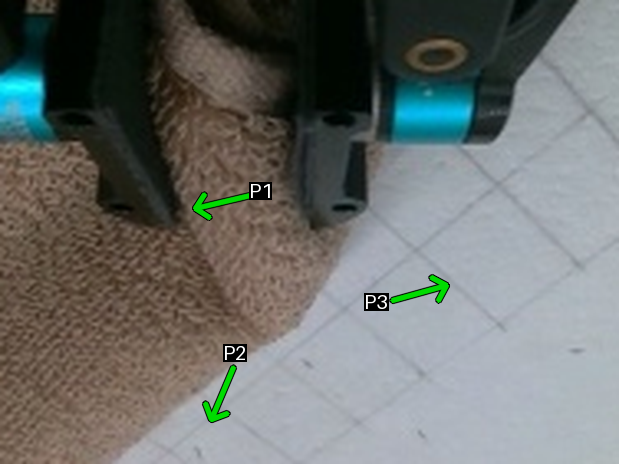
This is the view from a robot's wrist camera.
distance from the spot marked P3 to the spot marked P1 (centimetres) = 6
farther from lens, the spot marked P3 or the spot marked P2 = spot marked P2
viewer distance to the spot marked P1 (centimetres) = 11
